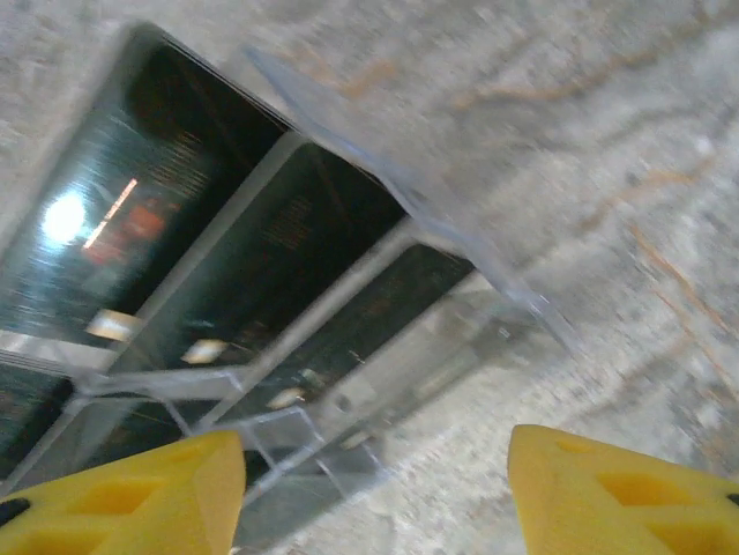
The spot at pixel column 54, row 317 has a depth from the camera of eleven centimetres.
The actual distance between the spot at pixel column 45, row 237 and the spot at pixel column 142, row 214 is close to two centimetres.
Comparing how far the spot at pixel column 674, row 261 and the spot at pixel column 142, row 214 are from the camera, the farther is the spot at pixel column 674, row 261.
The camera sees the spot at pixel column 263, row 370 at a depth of fifteen centimetres.
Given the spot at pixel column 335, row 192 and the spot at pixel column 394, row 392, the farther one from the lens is the spot at pixel column 394, row 392.
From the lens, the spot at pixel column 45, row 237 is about ten centimetres away.
